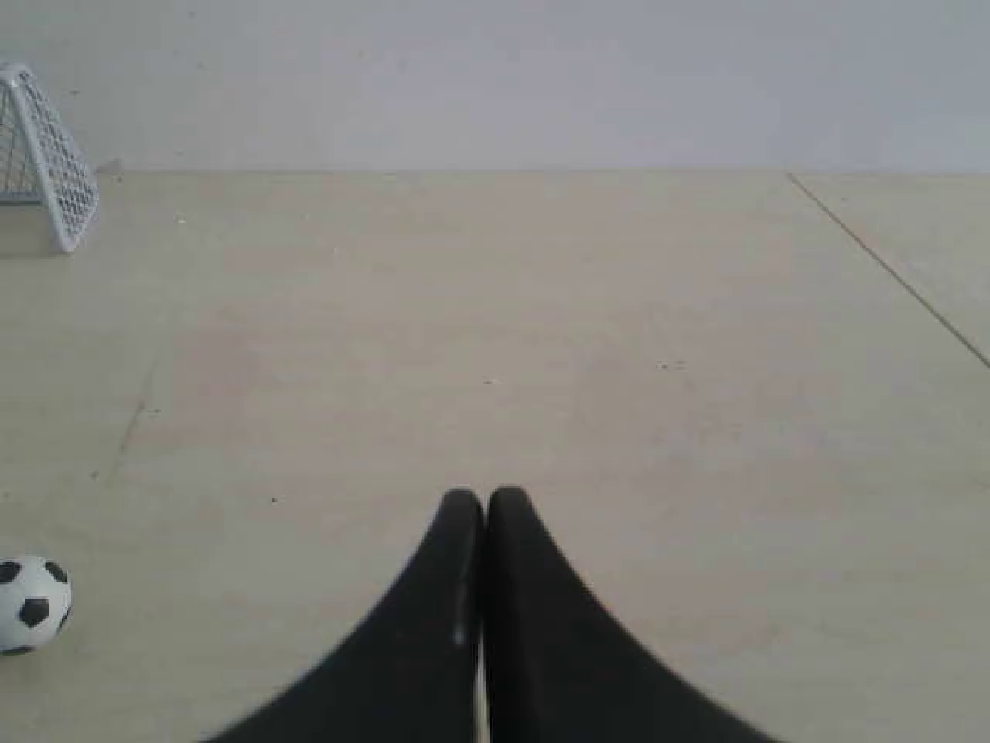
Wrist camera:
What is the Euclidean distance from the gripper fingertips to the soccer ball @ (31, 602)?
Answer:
24 centimeters
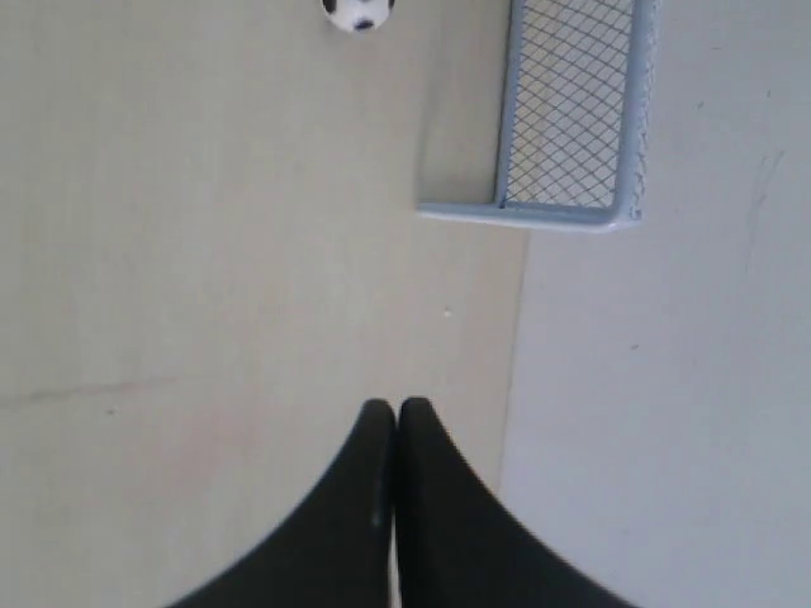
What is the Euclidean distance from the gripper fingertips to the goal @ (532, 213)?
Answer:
22 centimeters
